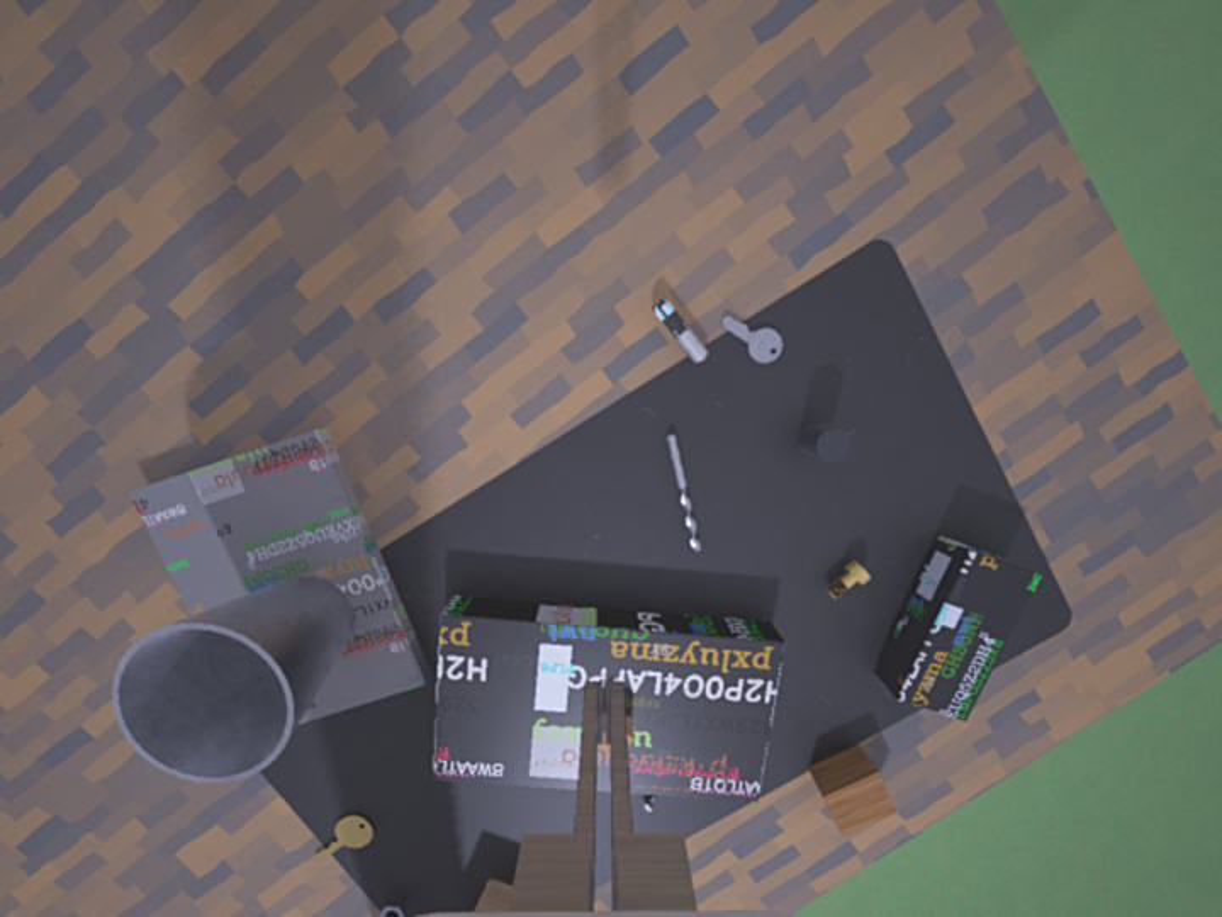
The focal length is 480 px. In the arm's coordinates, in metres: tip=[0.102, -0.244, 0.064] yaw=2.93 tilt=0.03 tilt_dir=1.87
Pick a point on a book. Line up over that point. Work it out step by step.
Book: pixel (280, 539)
Where the gripper would land: (602, 548)
Error right in the image ≈ -0.203 m
Error up in the image ≈ 0.012 m
Image right, in the arm's axes = (cos(yaw), sin(yaw)) = (cos(2.93), sin(2.93)) = (-0.978, 0.210)
Image up, in the arm's axes = (-sin(yaw), cos(yaw)) = (-0.210, -0.978)
Move = error right * image right + error up * image up = -0.203 * (-0.978, 0.210) + 0.012 * (-0.210, -0.978) = (0.196, -0.054) m
Target = tip + move = (0.102, -0.244) + (0.196, -0.054) = (0.298, -0.298) m
Distance to move = sqrt(0.196^2 + (-0.054)^2) = 0.203 m
Lined up already (within 0.02 m)? 0.203 >= 0.02, so no
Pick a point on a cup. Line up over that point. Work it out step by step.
Cup: pixel (224, 685)
Where the gripper would land: (602, 548)
Error right in the image ≈ -0.216 m
Error up in the image ≈ -0.062 m
Image right, in the arm's axes = (cos(yaw), sin(yaw)) = (cos(2.93), sin(2.93)) = (-0.978, 0.210)
Image up, in the arm's axes = (-sin(yaw), cos(yaw)) = (-0.210, -0.978)
Move = error right * image right + error up * image up = -0.216 * (-0.978, 0.210) + (-0.062) * (-0.210, -0.978) = (0.224, 0.015) m
Target = tip + move = (0.102, -0.244) + (0.224, 0.015) = (0.326, -0.229) m
Distance to move = sqrt(0.224^2 + 0.015^2) = 0.225 m
Lined up already (within 0.02 m)? 0.225 >= 0.02, so no
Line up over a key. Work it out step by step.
Key: pixel (756, 340)
Where the gripper would land: (602, 548)
Error right in the image ≈ 0.097 m
Error up in the image ≈ 0.136 m
Image right, in the arm's axes = (cos(yaw), sin(yaw)) = (cos(2.93), sin(2.93)) = (-0.978, 0.210)
Image up, in the arm's axes = (-sin(yaw), cos(yaw)) = (-0.210, -0.978)
Move = error right * image right + error up * image up = 0.097 * (-0.978, 0.210) + 0.136 * (-0.210, -0.978) = (-0.123, -0.113) m
Target = tip + move = (0.102, -0.244) + (-0.123, -0.113) = (-0.021, -0.357) m
Distance to move = sqrt((-0.123)^2 + (-0.113)^2) = 0.167 m
Lined up already (within 0.02 m)? 0.167 >= 0.02, so no
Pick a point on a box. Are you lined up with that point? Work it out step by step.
Box: pixel (664, 668)
Where the gripper would land: (602, 548)
Error right in the image ≈ 0.040 m
Error up in the image ≈ -0.071 m
Image right, in the arm's axes = (cos(yaw), sin(yaw)) = (cos(2.93), sin(2.93)) = (-0.978, 0.210)
Image up, in the arm's axes = (-sin(yaw), cos(yaw)) = (-0.210, -0.978)
Move = error right * image right + error up * image up = 0.040 * (-0.978, 0.210) + (-0.071) * (-0.210, -0.978) = (-0.024, 0.078) m
Target = tip + move = (0.102, -0.244) + (-0.024, 0.078) = (0.078, -0.166) m
Distance to move = sqrt((-0.024)^2 + 0.078^2) = 0.082 m
Lined up (within 0.02 m)? 0.082 >= 0.02, so no
